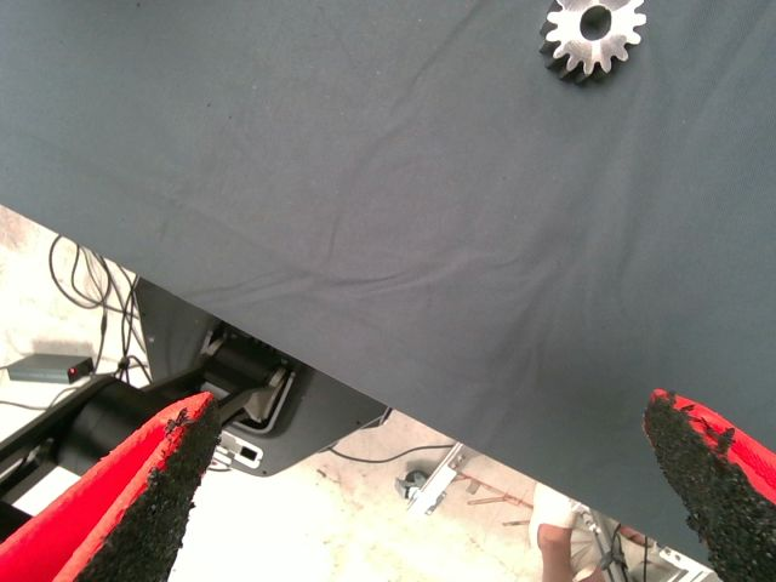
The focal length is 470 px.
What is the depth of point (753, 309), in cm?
30.2
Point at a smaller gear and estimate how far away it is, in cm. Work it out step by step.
Pixel: (588, 33)
Edge pixels: (545, 40), (640, 40)
Span in pixels = 640 - 545 = 95 px
Physical span ~ 5.1 cm
Depth = focal length * physical span / span in pixels = 470 * 5.1 / 95 = 25.2 cm
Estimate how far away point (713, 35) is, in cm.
26.0
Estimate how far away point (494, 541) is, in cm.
131.7
